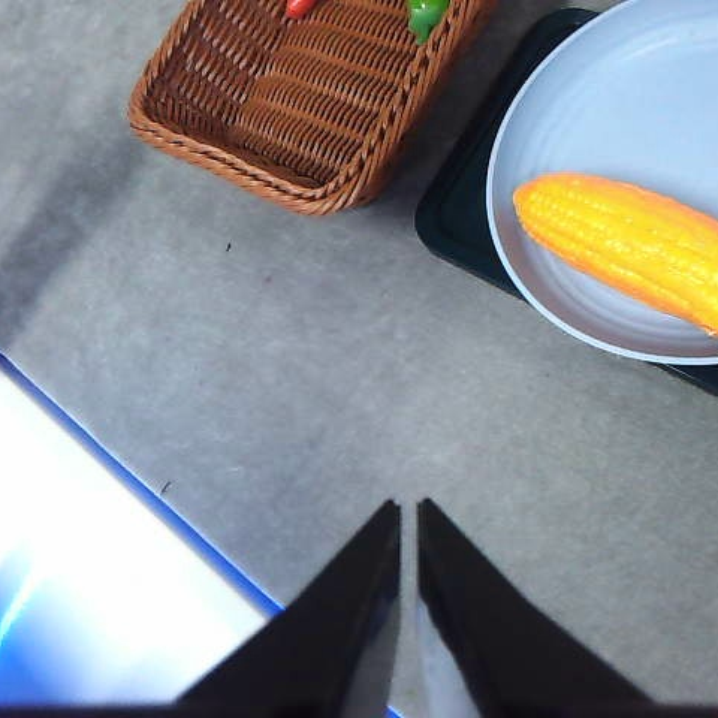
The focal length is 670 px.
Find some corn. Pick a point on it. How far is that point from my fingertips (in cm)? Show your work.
Where the fingertips would meet: at (410, 518), depth ≈ 12.3 cm
Corn: at (673, 258), depth ≈ 28.6 cm
Forward = object depth - fingertip depth = 28.6 - 12.3 = 16.3 cm
Right of the fingertips ≈ 11.2 cm
Down from the fingertips ≈ -7.1 cm
Straight-line distance = √(forward² + right² + down²) = √(16.3² + 11.2² + (-7.1)²) = 21.0 cm
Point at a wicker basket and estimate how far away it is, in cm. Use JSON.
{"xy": [298, 111], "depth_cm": 44.7}
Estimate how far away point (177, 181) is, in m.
0.486
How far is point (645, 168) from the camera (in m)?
0.350
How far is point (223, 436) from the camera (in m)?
0.403
